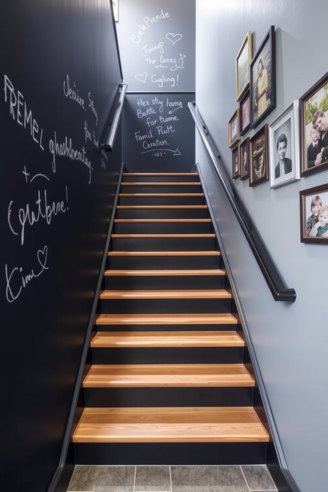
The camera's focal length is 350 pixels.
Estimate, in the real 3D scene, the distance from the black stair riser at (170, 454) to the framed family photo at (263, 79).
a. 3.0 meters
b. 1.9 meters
b
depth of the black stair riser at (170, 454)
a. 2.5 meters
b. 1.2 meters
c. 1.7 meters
c
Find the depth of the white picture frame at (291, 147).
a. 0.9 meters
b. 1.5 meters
b
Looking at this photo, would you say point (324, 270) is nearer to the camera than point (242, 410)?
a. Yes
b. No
a
